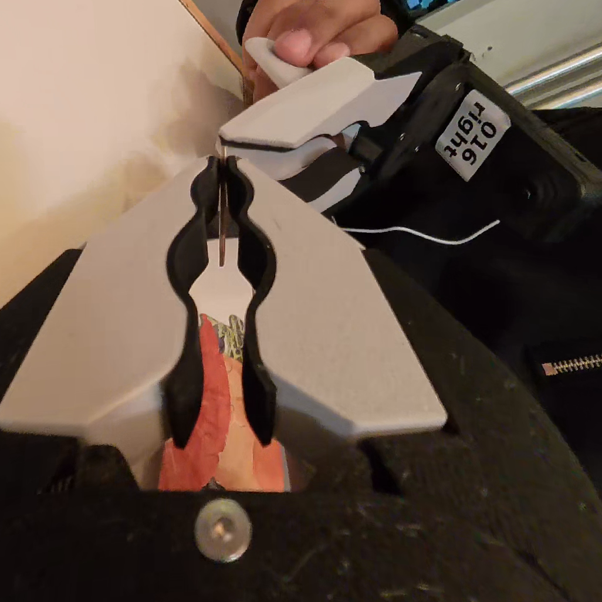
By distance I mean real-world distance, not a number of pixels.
Straight-line distance, point column 138, row 558 to point column 432, row 19: 369 centimetres.
Straight-line distance, point column 350, row 96 to point column 400, row 87: 4 centimetres.
Straight-line distance, point column 382, row 79 to point column 10, row 334: 15 centimetres.
